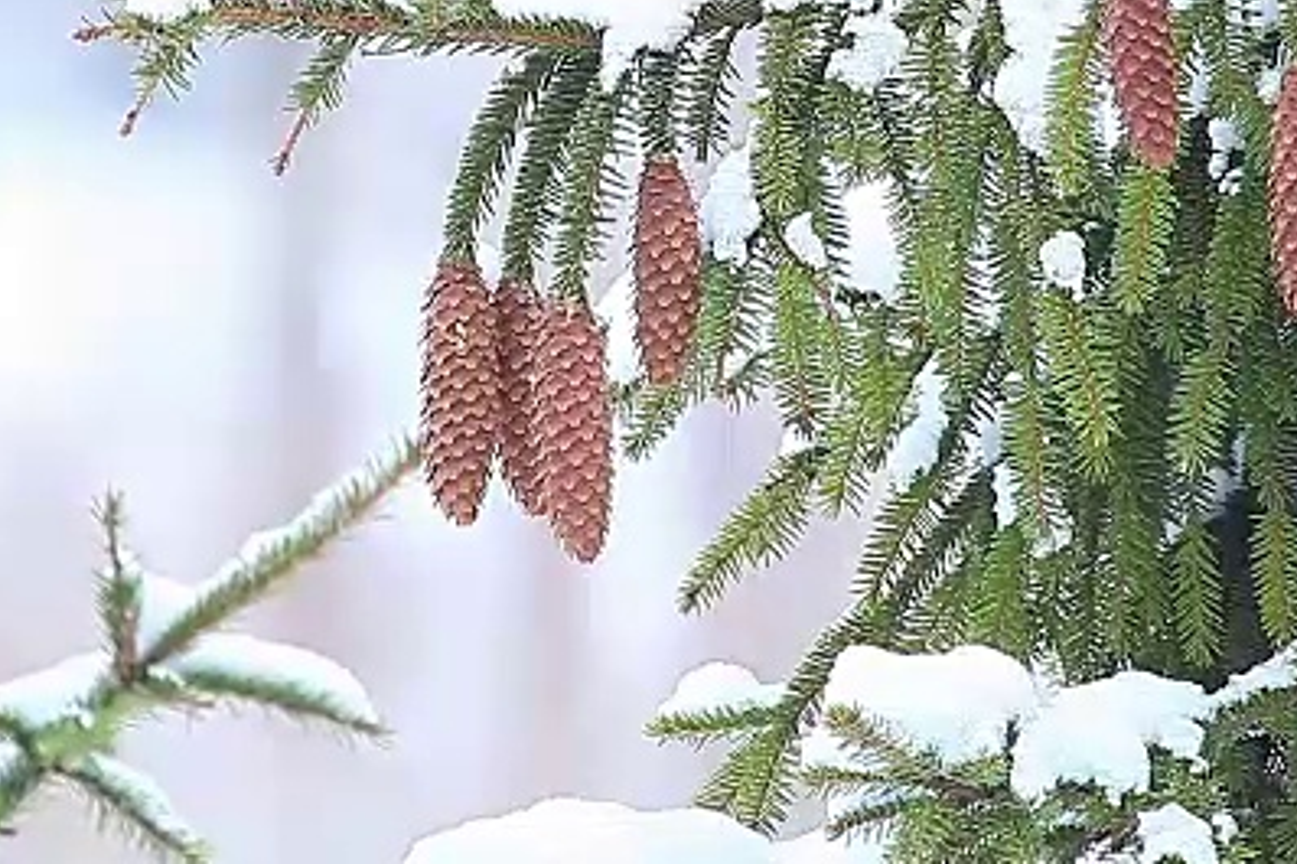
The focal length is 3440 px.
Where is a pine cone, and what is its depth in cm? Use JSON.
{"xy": [457, 389], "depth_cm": 158.0}
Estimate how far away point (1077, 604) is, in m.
1.816
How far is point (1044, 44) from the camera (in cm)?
161.7
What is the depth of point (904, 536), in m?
1.887
